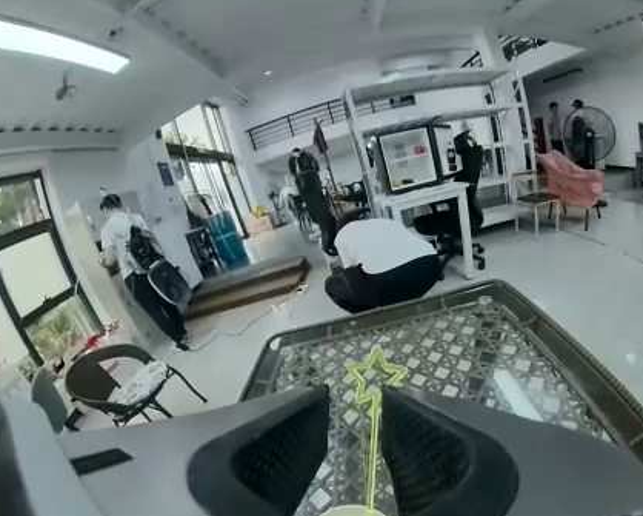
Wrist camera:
> What is the distance between the camera and the lattice worktop at pixel column 482, row 341 in metres?
0.34 meters
> How far does the spot at column 173, row 179 lie from the point of view of this shot in metres?
4.02 meters
> Kindly provide the distance between the spot at column 142, row 287 and the lattice worktop at pixel column 482, row 341. Answer in metres.
2.53 meters
> At what distance from the camera does the spot at column 142, row 287 appear in metres?
1.94 meters
